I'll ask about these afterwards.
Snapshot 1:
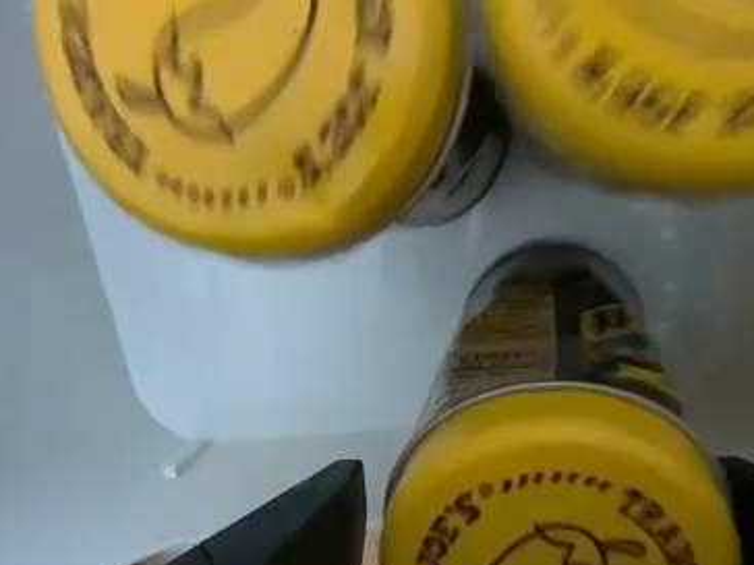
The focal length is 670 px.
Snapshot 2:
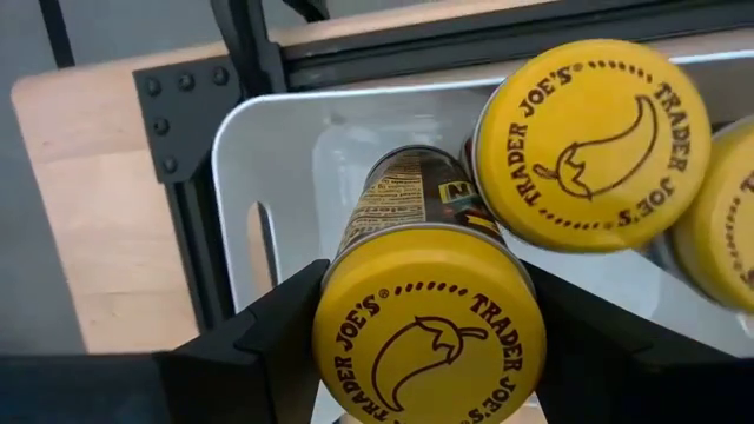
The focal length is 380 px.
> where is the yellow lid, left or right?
right
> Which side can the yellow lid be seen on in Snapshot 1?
left
